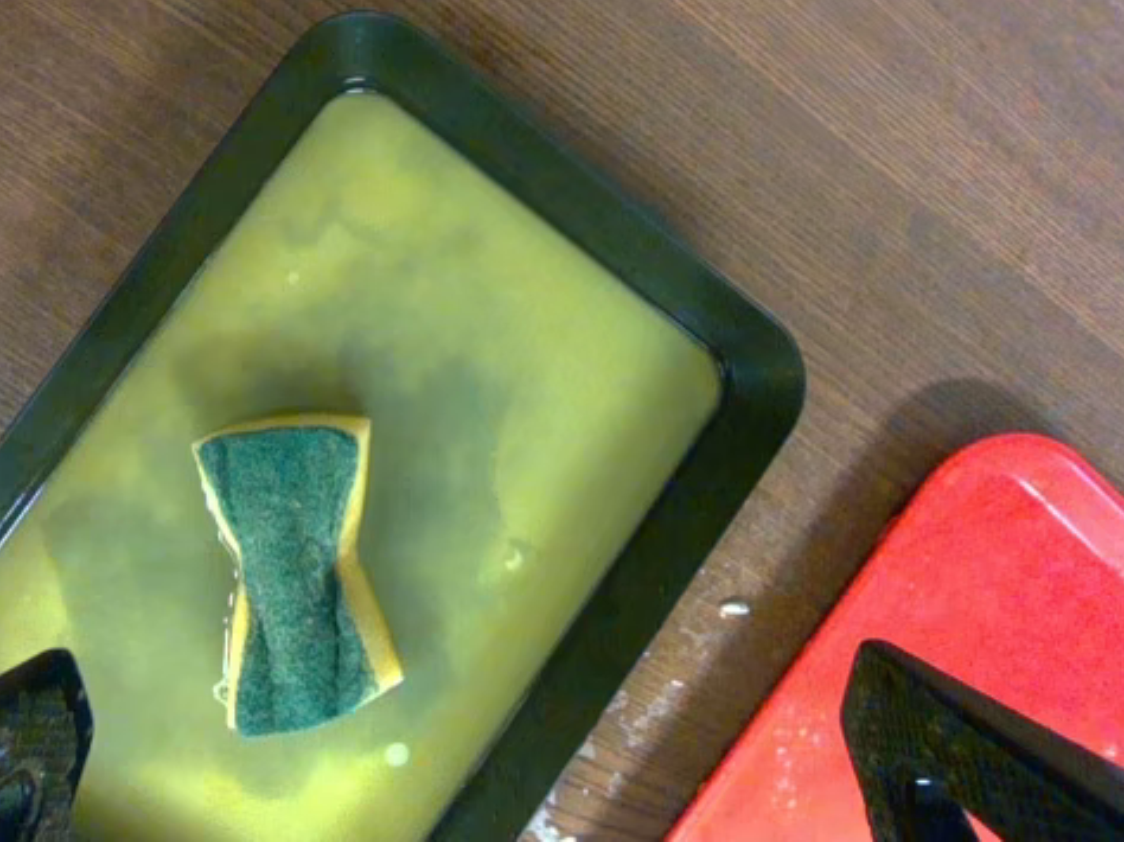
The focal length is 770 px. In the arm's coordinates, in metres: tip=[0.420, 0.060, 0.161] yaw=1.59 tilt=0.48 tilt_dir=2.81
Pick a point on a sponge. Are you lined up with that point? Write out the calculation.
Sponge: at (295, 570)
Spot straight below the gripper: (379, 511)
Error right in the picture ~ -0.026 m
Error up in the picture ~ -0.013 m
Picture right, in the arm's axes = (cos(yaw), sin(yaw)) = (cos(1.59), sin(1.59)) = (-0.019, 1.000)
Picture up, in the arm's axes = (-sin(yaw), cos(yaw)) = (-1.000, -0.019)
Move = error right * picture right + error up * picture up = -0.026 * (-0.019, 1.000) + (-0.013) * (-1.000, -0.019) = (0.013, -0.026) m
Goal = tip + move = (0.420, 0.060) + (0.013, -0.026) = (0.433, 0.034) m
Length of the move = sqrt(0.013**2 + (-0.026)**2) = 0.029 m
Lined up (within 0.02 m)? 0.029 >= 0.02, so no
